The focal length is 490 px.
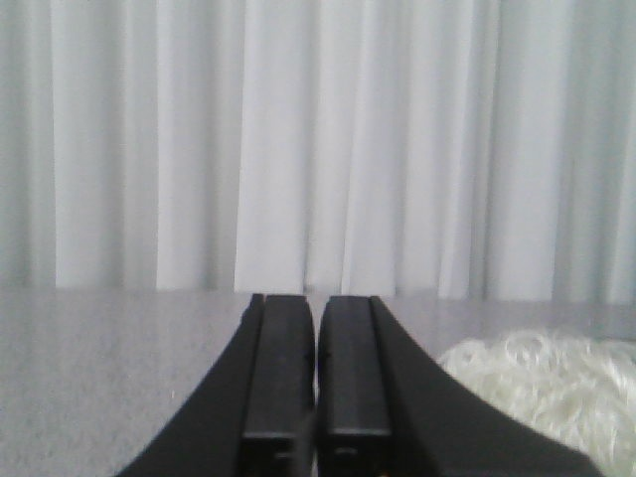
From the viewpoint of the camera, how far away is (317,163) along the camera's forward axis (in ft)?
2.414

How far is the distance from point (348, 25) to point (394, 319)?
2.171 ft

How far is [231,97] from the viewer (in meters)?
0.726

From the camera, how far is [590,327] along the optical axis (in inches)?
24.23

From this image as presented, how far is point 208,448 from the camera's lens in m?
0.064

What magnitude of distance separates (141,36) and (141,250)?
0.319m

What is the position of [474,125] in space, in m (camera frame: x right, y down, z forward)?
(0.226, -0.132, 0.711)

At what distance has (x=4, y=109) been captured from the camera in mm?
708

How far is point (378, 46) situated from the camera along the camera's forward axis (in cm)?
68.5

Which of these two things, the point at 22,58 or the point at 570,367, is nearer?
the point at 570,367

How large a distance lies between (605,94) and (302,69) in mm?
449

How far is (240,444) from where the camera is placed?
6.9 centimetres

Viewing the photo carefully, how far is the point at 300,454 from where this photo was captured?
0.074 metres

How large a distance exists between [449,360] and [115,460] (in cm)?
24.6

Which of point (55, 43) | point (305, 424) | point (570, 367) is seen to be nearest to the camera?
point (305, 424)

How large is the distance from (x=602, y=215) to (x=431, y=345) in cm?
39.8

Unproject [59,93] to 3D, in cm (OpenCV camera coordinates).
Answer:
(-37.3, -17.6, 70.5)

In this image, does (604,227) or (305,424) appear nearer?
(305,424)

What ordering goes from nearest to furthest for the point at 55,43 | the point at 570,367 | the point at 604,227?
the point at 570,367
the point at 55,43
the point at 604,227

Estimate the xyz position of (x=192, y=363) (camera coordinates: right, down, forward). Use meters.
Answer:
(-0.122, 0.142, 0.473)

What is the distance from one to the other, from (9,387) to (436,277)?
554 millimetres

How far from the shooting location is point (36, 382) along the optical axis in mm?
428
